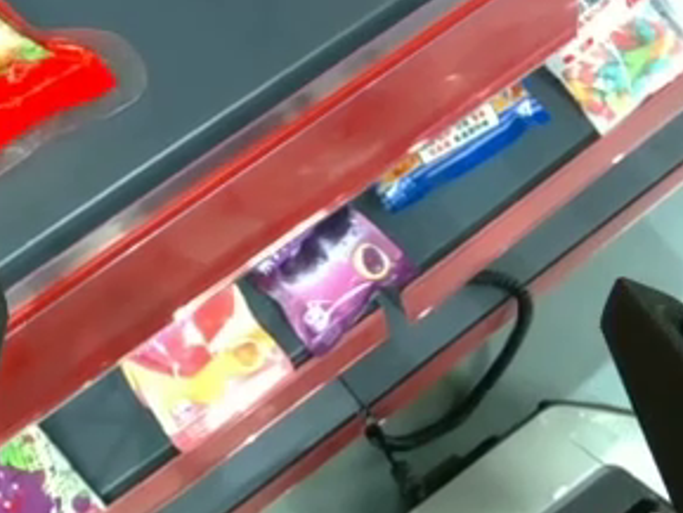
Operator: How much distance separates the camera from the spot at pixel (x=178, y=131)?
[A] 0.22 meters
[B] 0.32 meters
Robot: A
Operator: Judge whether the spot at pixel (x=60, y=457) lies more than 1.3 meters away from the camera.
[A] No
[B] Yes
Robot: A
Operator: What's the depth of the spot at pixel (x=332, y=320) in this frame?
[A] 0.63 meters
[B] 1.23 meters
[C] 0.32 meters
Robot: A
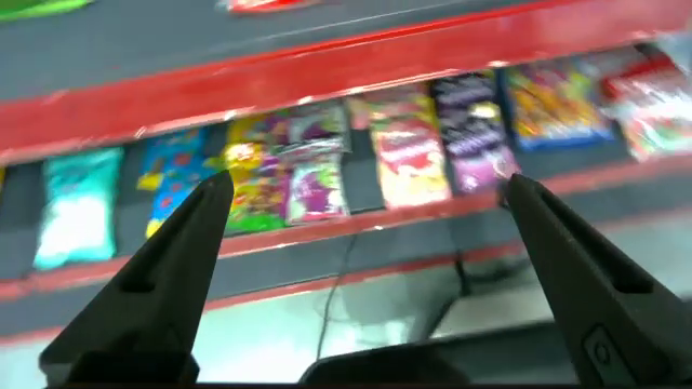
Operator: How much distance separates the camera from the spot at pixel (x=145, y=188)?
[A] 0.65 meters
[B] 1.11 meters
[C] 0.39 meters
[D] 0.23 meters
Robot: A
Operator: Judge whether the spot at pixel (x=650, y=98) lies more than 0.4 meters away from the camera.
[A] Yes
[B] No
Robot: A
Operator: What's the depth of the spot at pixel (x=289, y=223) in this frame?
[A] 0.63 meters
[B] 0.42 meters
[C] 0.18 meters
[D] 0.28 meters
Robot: A
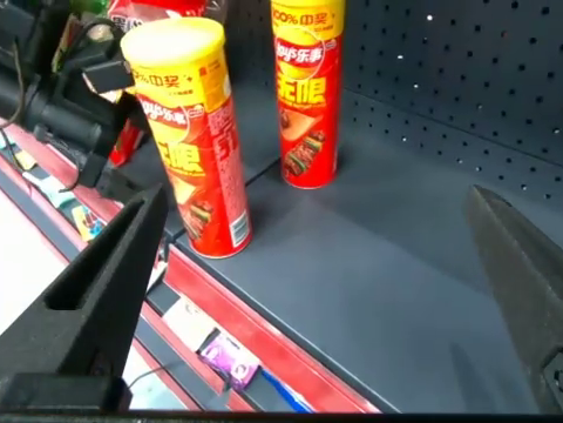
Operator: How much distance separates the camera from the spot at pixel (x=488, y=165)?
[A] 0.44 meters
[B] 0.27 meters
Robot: A
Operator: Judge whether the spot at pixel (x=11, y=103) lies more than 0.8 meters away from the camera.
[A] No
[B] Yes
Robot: A
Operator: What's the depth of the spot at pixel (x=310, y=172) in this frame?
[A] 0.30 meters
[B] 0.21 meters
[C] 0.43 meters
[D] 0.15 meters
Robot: C
